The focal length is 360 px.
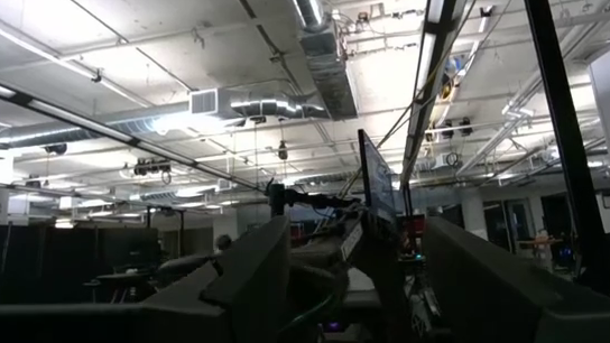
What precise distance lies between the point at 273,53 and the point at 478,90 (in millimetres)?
2265

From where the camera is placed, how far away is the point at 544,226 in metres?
4.261

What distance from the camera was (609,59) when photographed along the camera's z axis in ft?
9.653

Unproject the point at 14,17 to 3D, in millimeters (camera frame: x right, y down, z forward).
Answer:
(-2067, -1098, 2669)

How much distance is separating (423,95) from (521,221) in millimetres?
2503

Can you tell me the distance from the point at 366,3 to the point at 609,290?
2445mm

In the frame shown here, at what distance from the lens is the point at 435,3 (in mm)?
1971

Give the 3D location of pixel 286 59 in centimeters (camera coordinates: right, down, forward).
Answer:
(-16.3, -100.7, 328.3)

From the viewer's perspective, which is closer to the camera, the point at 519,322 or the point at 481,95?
the point at 519,322

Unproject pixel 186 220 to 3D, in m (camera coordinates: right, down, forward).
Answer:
(-1.615, 0.668, 5.072)

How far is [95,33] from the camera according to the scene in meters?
2.847

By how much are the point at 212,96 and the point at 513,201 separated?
3838 mm

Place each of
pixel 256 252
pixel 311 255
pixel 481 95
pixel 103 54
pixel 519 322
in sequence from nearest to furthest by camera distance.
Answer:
pixel 519 322
pixel 256 252
pixel 311 255
pixel 103 54
pixel 481 95

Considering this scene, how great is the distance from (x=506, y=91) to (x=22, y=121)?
17.178 ft

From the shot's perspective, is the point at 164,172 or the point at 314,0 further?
the point at 164,172

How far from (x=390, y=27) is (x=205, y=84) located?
6.040ft

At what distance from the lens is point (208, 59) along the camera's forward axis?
10.620ft

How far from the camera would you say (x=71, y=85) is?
3475 mm

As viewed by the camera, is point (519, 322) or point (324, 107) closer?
point (519, 322)

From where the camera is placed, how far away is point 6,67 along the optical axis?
3.177 metres

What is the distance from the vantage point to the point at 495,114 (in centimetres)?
437.5

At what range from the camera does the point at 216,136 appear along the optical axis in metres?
4.805

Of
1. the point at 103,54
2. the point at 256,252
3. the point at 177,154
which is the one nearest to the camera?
the point at 256,252
